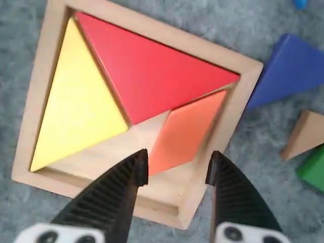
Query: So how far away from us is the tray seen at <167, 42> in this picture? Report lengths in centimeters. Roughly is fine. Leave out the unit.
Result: 13
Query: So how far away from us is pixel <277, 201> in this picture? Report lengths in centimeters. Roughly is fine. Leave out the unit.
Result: 16
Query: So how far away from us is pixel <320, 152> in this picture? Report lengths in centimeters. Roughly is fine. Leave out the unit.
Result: 15
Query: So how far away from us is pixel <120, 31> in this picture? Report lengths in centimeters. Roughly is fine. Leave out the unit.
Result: 12
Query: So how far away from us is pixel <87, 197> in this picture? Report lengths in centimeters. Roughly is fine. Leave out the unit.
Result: 9
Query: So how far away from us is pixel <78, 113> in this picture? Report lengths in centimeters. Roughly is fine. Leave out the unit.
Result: 14
